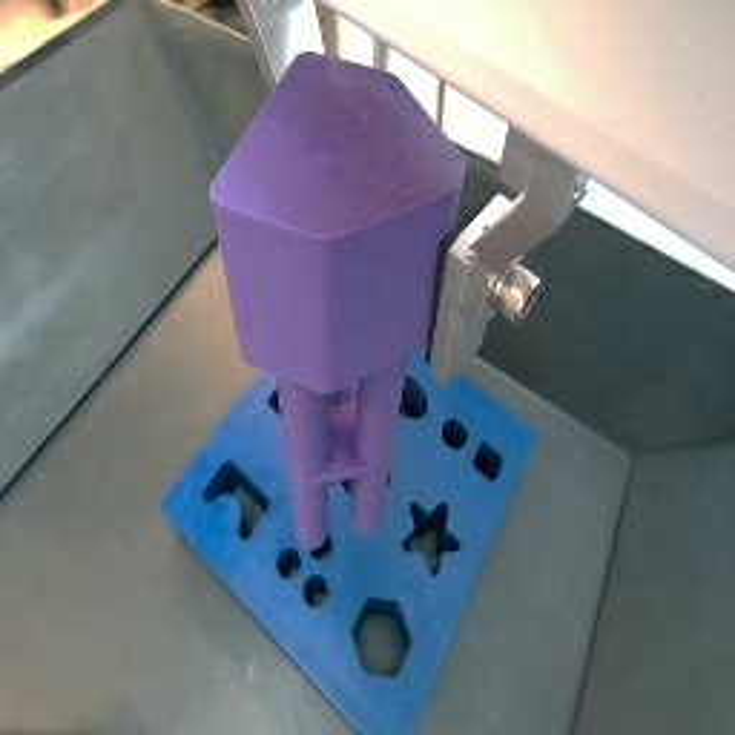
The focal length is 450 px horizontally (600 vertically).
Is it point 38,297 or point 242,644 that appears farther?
point 38,297

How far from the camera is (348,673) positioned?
314 mm

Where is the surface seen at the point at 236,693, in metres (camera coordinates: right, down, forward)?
(-0.096, 0.193, 0.351)

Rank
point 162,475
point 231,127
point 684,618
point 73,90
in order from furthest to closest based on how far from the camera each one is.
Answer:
1. point 231,127
2. point 73,90
3. point 162,475
4. point 684,618

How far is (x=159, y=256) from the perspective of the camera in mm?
499

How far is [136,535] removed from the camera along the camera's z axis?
1.308 feet

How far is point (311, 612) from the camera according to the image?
329 millimetres

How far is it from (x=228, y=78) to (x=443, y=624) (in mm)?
469

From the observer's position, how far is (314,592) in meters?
0.359

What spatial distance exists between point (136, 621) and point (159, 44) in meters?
0.458

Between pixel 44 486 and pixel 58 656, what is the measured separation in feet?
0.392

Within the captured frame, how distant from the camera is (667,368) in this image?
0.388 meters

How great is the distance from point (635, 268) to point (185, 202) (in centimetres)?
46.4

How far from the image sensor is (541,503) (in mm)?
421

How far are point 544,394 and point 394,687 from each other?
0.271 meters

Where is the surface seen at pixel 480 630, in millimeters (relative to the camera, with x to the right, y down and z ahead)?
(103, 166, 375)

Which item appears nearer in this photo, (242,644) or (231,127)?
(242,644)

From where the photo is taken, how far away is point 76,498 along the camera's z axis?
0.411m

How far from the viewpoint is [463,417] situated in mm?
400

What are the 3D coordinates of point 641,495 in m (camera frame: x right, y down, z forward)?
(0.262, 0.089, 0.412)

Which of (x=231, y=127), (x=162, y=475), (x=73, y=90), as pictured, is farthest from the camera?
(x=231, y=127)

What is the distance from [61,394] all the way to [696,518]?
580 millimetres

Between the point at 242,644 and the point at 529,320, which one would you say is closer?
the point at 242,644
